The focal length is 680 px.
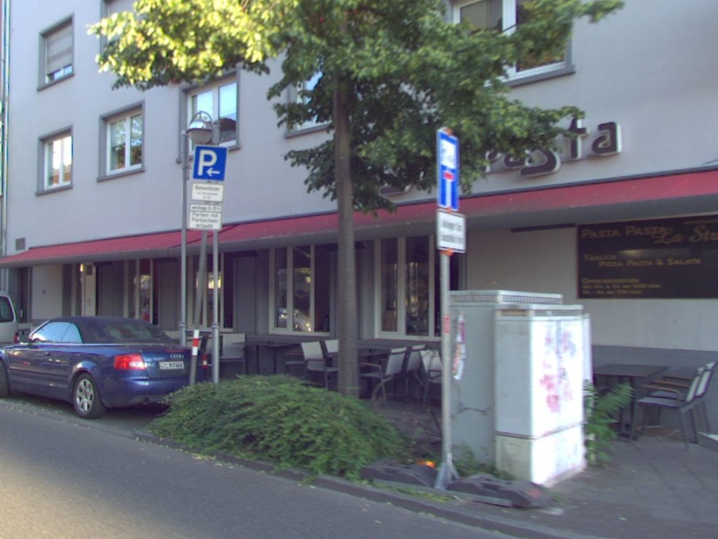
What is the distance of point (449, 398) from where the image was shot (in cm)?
1040

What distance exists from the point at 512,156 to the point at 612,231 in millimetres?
1722

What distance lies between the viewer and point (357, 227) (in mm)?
9423

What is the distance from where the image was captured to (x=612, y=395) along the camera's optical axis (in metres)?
6.91

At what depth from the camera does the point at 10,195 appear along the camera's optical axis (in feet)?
65.3

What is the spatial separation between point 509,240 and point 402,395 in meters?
2.97

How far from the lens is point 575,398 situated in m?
6.35

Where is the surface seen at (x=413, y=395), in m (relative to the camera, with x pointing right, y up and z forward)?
(0.85, -1.96, 10.96)

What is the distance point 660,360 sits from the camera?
9.02 metres

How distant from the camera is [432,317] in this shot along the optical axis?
36.5 feet

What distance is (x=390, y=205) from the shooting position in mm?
8982

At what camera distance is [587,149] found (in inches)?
380

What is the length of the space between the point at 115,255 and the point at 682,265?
31.7 feet

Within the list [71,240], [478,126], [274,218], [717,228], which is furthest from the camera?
[71,240]

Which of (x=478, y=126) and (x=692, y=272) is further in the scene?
(x=692, y=272)

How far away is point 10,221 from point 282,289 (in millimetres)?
11229

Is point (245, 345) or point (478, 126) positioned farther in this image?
point (245, 345)

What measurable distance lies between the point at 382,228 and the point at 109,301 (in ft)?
32.3

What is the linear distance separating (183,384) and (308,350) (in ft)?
12.5

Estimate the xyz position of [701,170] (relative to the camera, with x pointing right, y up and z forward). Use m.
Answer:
(4.03, 1.14, 8.65)

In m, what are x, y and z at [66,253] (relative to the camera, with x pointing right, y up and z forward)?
(-7.01, 0.37, 15.47)

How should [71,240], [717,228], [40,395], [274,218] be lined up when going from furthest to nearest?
[71,240] > [274,218] > [40,395] > [717,228]

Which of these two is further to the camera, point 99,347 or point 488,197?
point 488,197
